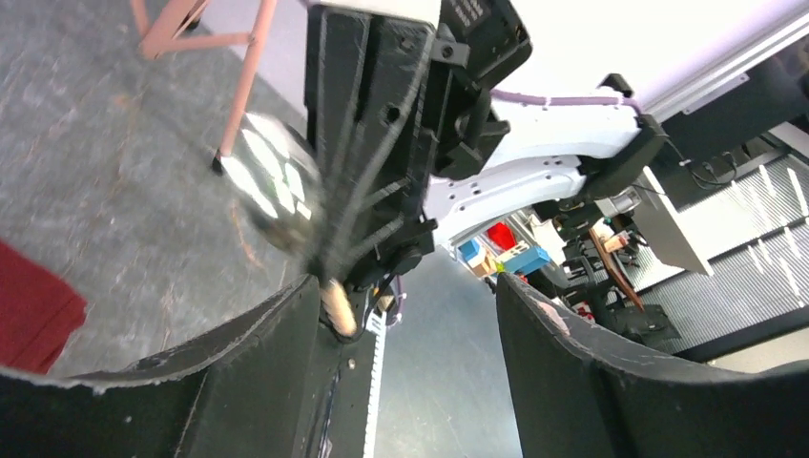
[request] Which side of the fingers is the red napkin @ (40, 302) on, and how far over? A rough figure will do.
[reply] Best guess: 23 cm to the left.
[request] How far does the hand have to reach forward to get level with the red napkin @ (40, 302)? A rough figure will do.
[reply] Around 5 cm to go.
